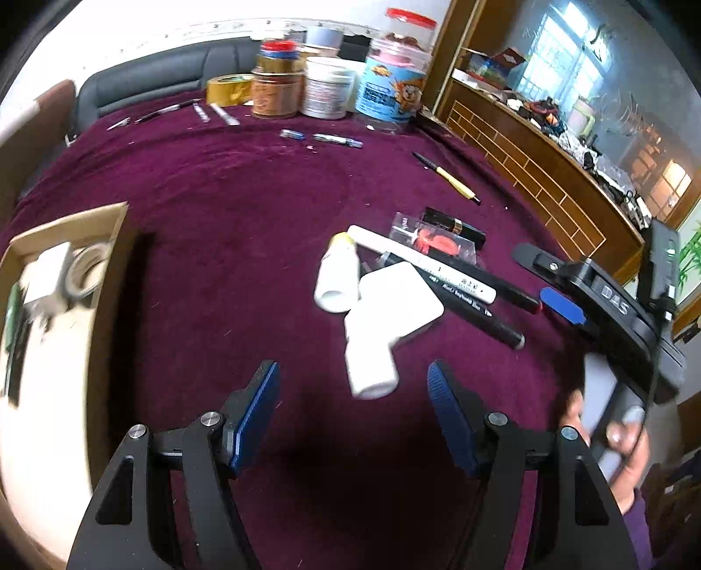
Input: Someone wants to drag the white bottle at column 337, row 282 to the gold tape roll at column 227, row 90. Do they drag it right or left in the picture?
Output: left
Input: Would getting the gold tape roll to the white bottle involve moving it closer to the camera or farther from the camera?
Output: closer
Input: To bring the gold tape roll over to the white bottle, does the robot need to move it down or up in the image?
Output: down
